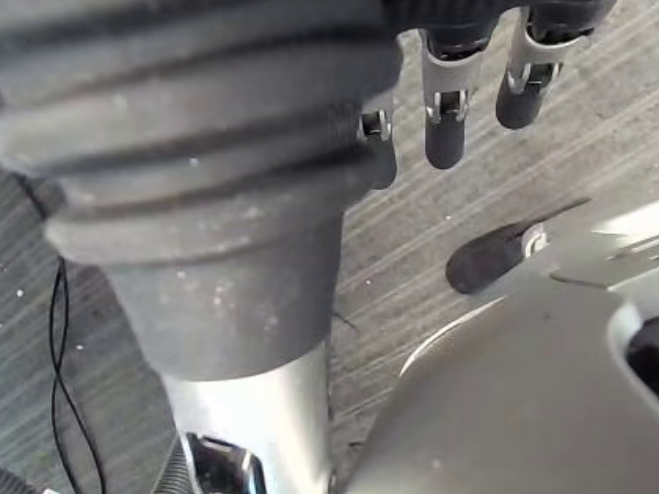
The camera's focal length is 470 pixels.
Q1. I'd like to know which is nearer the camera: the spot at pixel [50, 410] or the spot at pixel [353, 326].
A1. the spot at pixel [353, 326]

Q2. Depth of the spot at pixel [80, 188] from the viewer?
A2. 6.3 centimetres

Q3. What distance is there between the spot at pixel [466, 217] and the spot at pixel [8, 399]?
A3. 83.1 centimetres

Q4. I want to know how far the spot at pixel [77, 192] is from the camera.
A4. 6.3 centimetres

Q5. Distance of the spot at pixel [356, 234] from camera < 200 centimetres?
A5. yes

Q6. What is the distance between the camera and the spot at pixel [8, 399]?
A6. 80.6 centimetres

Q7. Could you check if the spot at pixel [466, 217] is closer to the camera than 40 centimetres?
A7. no

